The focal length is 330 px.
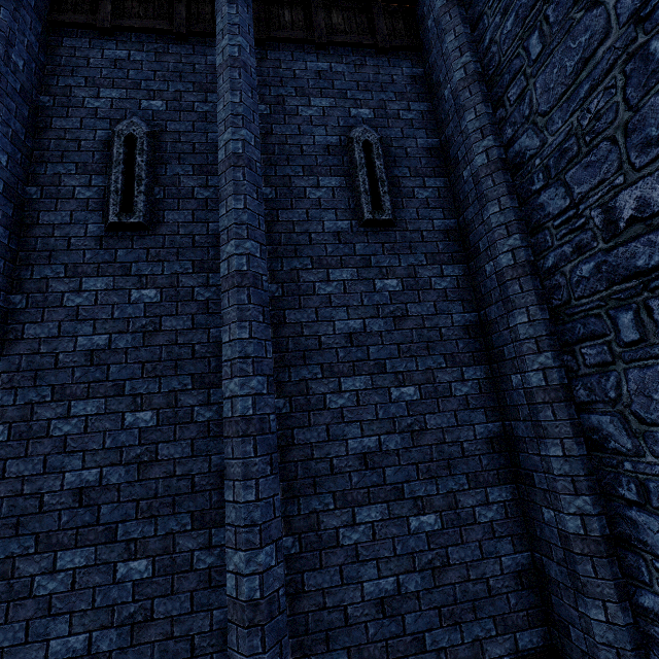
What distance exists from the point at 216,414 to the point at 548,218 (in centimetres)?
450

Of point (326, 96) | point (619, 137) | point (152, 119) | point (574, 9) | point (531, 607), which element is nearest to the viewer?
point (619, 137)

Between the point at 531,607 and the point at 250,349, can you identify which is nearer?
the point at 250,349

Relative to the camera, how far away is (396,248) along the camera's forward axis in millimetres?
4781

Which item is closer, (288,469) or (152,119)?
(288,469)

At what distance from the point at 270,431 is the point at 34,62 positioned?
6.05 m

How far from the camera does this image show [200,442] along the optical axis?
3779mm

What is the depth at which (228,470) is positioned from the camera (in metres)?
3.11

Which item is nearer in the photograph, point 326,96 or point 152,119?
point 152,119

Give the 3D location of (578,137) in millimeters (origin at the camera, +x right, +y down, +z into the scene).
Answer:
(2569, -1984, 3404)

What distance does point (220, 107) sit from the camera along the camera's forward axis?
4152mm

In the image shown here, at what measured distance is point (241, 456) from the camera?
3029 mm

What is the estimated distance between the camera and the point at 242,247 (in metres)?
3.58

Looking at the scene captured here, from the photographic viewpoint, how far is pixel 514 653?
3.64 m

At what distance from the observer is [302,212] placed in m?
4.73

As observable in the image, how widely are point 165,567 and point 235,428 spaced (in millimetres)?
1764

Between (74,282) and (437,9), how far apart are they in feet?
22.4

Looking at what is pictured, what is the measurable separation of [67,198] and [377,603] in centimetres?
620

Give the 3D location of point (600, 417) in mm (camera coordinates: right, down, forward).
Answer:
(2760, 895, 3352)

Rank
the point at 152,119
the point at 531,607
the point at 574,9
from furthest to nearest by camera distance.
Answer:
1. the point at 152,119
2. the point at 531,607
3. the point at 574,9

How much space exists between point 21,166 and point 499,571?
25.3ft

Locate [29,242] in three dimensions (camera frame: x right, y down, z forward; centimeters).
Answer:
(-374, -109, 411)

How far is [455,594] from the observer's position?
3.71m
